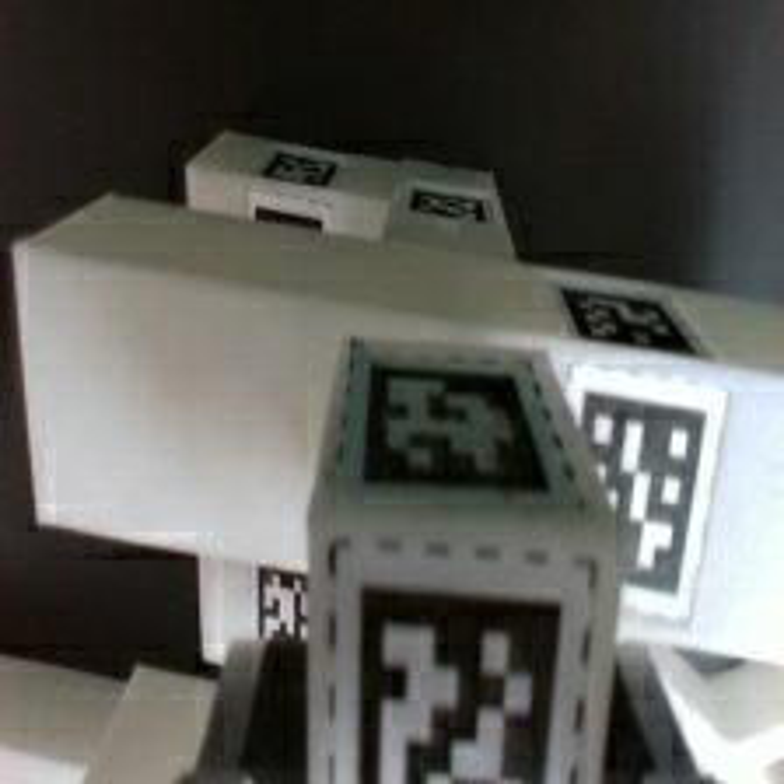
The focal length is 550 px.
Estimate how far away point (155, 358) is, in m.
0.097
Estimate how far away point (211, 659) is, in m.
0.195
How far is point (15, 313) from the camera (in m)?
0.208
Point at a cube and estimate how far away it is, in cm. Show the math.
Location: (463, 544)
Opposite edges: (313, 563), (614, 563)
Size in pixels = 614 − 313 = 301 px
Real size ≈ 3.0 cm
Distance = focal length × real size ÷ size in pixels = 550 × 3.0 ÷ 301 = 5.5 cm
